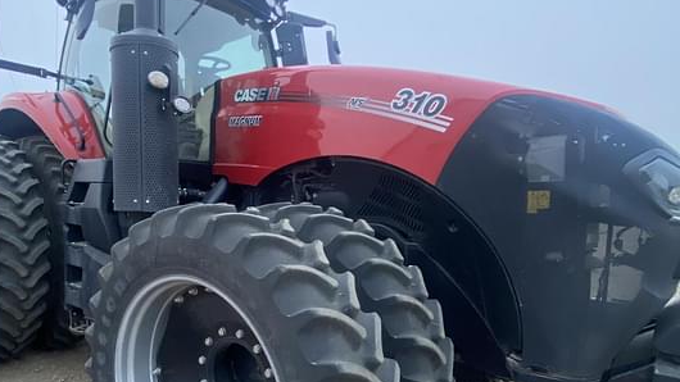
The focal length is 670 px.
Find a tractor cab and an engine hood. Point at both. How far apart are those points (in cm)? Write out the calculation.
Tractor cab: pixel (190, 21), depth ≈ 383.7 cm
Engine hood: pixel (350, 116), depth ≈ 287.6 cm
Offset across the image ≈ 108.1 cm
Depth offset = 383.7 − 287.6 = 96.1 cm
Straight-line distance = √(offset across the image² + depth offset²) = √(108.1² + 96.1²) = 144.6 cm
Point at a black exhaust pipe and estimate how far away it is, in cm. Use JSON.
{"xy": [144, 81], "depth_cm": 307.0}
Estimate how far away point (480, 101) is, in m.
2.63
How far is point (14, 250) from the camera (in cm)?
380.7
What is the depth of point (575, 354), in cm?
253.0
